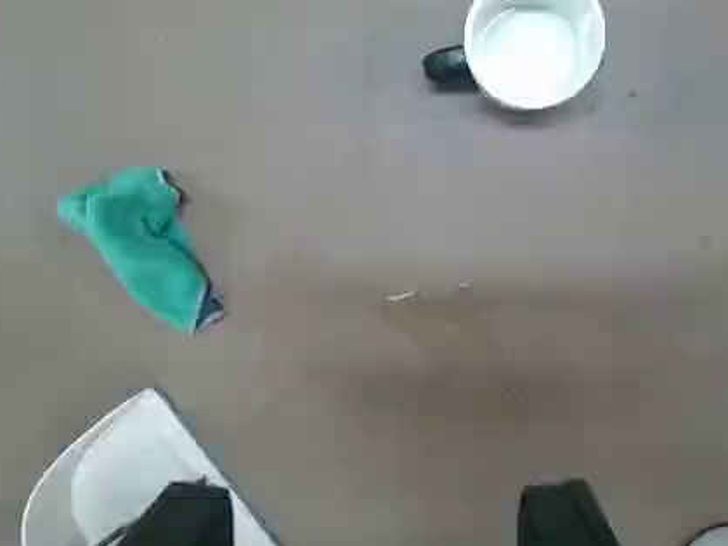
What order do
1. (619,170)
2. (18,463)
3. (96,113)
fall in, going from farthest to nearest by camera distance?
(18,463) → (96,113) → (619,170)

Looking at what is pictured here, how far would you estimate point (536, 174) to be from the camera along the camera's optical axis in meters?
0.545

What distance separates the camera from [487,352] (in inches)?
22.70

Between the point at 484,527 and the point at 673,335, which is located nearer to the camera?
the point at 673,335

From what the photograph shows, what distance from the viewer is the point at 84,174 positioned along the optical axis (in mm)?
596

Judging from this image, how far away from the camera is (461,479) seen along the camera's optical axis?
600 millimetres

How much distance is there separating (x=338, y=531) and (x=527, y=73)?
44.0 centimetres

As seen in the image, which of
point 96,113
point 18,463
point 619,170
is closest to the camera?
point 619,170

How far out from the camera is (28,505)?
24.22 inches

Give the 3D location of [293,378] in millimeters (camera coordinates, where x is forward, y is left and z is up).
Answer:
(604, 62, -94)

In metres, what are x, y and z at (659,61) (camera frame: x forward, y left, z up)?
(0.517, -0.236, 0.169)

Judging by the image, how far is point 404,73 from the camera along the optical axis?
546 mm

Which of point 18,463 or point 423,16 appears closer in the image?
point 423,16

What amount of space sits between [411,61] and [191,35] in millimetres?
182

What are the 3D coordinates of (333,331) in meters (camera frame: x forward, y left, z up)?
(0.592, 0.026, -0.052)

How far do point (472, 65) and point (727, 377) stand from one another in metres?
0.344

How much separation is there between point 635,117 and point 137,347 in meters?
0.472

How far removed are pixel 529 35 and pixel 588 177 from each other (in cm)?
12.3

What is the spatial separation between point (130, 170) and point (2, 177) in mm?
121

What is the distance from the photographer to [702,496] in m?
0.573

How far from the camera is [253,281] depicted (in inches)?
23.35

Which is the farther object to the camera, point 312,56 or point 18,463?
point 18,463

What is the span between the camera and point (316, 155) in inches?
22.32
